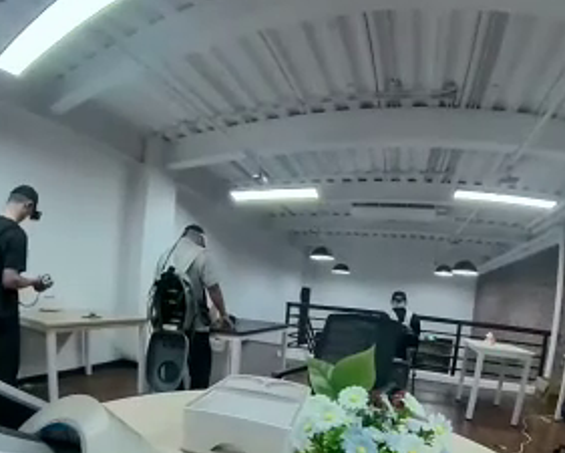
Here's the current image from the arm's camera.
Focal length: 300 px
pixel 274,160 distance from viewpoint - 4513 mm
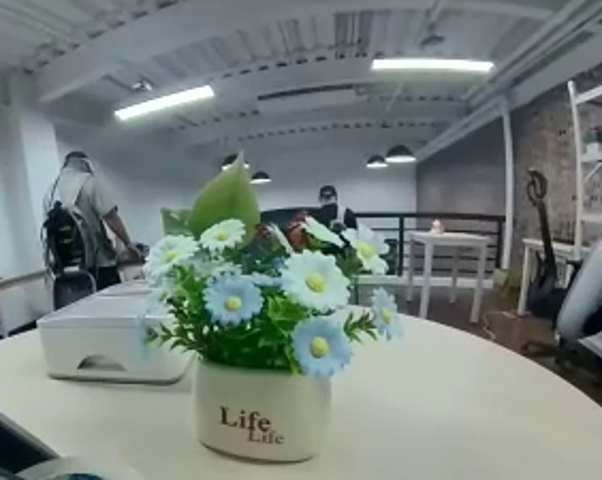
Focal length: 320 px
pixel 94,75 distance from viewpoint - 2804 mm
